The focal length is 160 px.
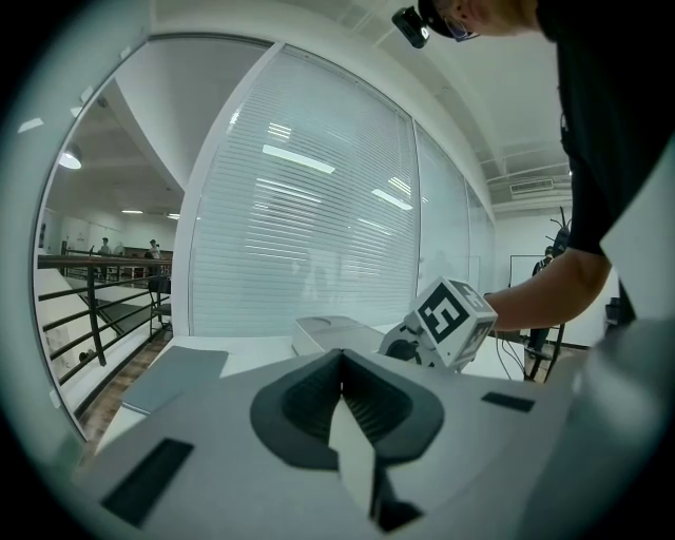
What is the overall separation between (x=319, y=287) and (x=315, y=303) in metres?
0.061

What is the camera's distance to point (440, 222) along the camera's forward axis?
1055 mm

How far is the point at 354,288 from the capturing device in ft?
2.201

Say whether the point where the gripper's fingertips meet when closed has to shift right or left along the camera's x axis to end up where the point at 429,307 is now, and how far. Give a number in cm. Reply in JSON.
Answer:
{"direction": "right", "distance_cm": 10.0}

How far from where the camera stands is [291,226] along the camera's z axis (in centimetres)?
53.1

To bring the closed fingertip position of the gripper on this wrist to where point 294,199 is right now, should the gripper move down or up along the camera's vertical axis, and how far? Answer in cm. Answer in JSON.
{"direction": "up", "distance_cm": 30.4}

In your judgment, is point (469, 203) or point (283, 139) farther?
point (469, 203)

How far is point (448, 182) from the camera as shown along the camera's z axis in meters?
1.182

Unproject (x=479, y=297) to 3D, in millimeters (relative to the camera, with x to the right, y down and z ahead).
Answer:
(174, 35, 156)

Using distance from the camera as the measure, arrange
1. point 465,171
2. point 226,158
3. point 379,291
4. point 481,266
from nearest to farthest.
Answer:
1. point 226,158
2. point 379,291
3. point 465,171
4. point 481,266

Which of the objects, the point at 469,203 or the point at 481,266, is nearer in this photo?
the point at 469,203

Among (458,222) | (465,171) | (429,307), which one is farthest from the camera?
(465,171)

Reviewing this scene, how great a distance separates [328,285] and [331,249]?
140 mm

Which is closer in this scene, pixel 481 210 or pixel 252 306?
pixel 252 306

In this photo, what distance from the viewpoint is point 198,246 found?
0.385 m

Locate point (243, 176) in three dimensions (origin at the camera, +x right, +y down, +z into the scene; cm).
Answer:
(-31.5, -30.9, 43.8)

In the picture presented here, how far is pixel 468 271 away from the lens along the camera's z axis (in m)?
1.426

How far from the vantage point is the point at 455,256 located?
1213 millimetres

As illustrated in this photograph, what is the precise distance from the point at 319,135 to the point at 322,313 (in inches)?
29.60

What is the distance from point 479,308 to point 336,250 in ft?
1.727

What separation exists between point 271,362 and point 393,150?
116.7cm

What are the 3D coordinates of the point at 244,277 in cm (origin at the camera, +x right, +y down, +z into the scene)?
(-29.6, 2.6, 45.9)

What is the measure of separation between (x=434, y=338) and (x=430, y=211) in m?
1.099

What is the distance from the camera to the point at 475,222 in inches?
62.35

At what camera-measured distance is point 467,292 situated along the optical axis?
6.03 inches

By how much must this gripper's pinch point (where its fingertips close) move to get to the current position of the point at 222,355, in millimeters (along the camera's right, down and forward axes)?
(-291, 158, 199)

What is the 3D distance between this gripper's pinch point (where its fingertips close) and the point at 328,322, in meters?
0.378
